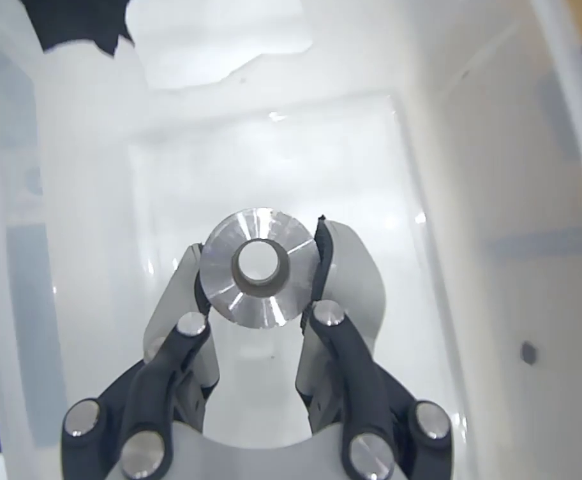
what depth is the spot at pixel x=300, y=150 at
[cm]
Its depth is about 18.8 cm.
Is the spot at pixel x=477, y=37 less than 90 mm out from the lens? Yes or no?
No
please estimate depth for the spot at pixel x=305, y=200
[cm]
Around 18.5 cm.
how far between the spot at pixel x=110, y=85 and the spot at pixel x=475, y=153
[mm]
About 175 mm, straight-line.
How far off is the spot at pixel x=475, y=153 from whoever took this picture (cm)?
About 14.4 cm from the camera.
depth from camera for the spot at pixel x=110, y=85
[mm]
Its depth is about 137 mm.
